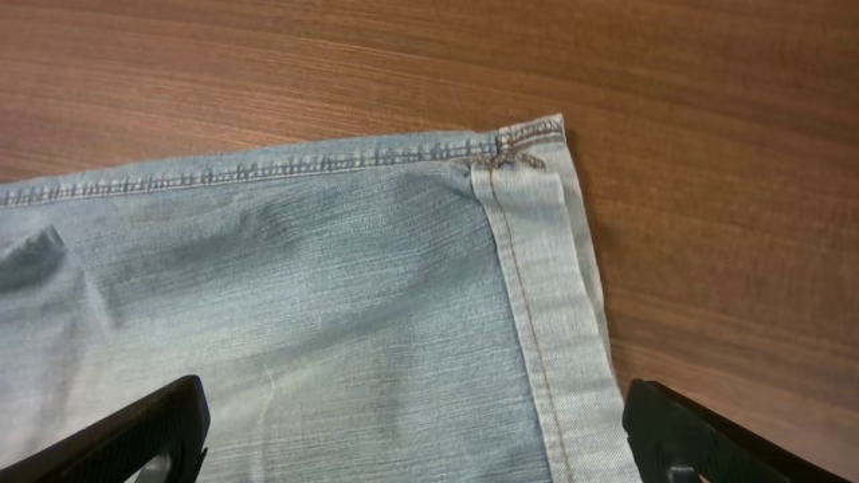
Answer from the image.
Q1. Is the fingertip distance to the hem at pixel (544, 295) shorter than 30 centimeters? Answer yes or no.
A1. yes

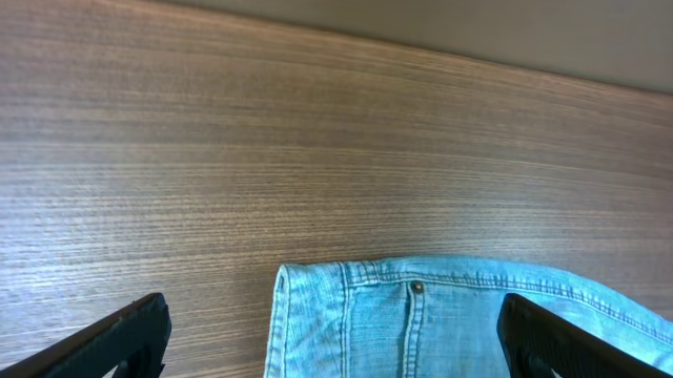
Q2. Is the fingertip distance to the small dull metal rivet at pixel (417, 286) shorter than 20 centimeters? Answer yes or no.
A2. yes

